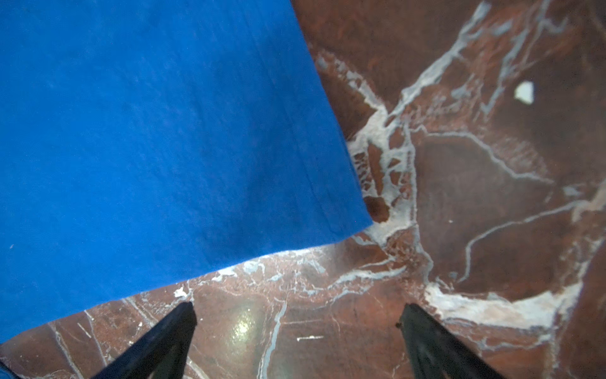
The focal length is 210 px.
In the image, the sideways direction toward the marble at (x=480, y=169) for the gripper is right.
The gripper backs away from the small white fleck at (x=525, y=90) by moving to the left.
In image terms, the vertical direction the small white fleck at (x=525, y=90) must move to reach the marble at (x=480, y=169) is down.
